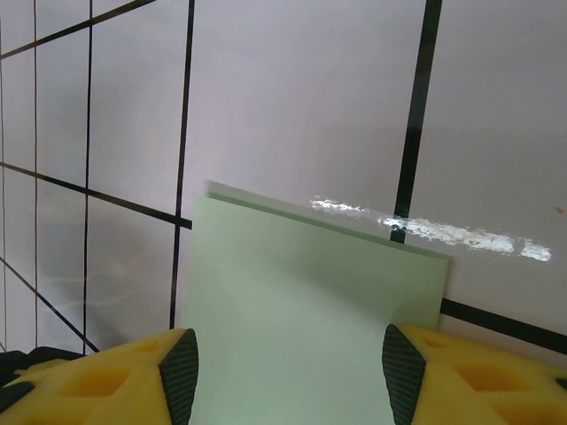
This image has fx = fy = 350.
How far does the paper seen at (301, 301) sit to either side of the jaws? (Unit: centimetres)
0.4 centimetres right
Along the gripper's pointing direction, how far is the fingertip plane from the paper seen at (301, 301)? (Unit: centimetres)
2.2 centimetres
